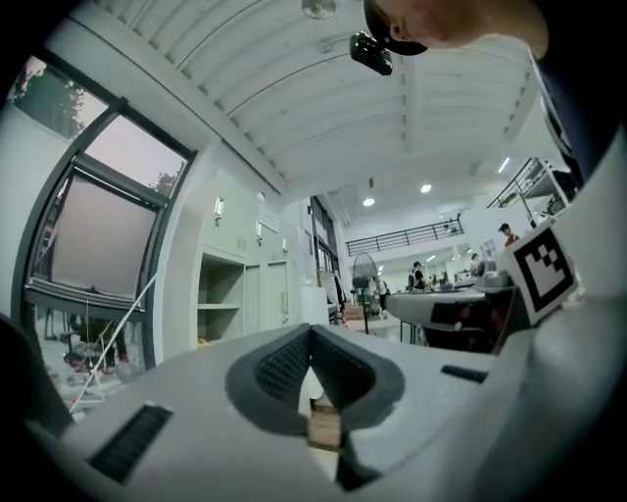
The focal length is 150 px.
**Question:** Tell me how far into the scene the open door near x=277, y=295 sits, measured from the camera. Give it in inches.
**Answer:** 25.6 inches

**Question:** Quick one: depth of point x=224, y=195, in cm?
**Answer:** 66.9 centimeters

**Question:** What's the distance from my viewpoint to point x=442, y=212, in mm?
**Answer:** 4795 millimeters

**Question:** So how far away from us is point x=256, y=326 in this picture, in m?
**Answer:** 0.641 meters

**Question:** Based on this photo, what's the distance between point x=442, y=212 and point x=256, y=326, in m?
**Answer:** 7.184 meters

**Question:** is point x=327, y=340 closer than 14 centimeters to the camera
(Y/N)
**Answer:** Y

